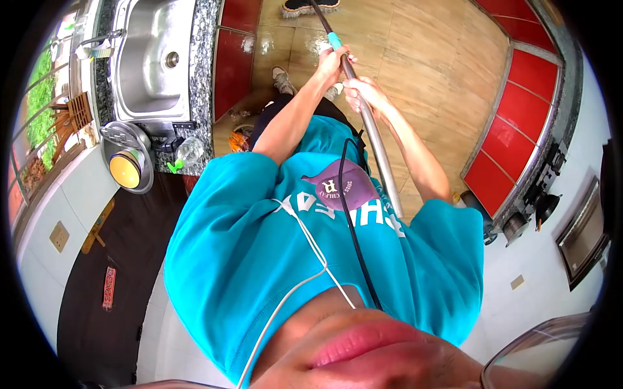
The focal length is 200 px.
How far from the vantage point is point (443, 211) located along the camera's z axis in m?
0.31

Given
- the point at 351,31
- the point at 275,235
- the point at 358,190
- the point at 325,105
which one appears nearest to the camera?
the point at 275,235

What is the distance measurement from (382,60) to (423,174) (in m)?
1.08

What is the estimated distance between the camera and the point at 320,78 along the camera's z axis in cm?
40.4

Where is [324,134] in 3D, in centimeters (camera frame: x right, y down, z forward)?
(3.1, -13.7, 47.3)

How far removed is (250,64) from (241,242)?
46.70 inches

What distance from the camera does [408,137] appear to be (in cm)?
37.3

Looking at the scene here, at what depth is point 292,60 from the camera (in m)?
1.04

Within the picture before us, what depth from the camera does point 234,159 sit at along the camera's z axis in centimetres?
32.3

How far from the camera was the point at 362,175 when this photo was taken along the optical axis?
30.9 centimetres

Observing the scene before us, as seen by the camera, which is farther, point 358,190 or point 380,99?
point 380,99

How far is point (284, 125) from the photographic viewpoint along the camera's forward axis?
0.38 m

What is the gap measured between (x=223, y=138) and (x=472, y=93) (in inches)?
81.77

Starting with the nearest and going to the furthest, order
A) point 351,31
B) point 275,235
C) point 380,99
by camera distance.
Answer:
point 275,235, point 380,99, point 351,31

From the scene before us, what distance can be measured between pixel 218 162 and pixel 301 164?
15.3cm

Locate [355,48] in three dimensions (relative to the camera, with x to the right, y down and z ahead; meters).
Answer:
(0.277, -0.911, 1.011)

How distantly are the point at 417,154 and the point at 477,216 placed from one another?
181 millimetres

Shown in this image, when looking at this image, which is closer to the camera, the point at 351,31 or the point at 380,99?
the point at 380,99

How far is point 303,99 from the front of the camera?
0.40 metres

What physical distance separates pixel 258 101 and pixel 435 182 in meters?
1.15

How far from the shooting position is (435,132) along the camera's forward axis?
143.5cm

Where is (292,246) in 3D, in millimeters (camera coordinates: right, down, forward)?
(-22, 61, 211)
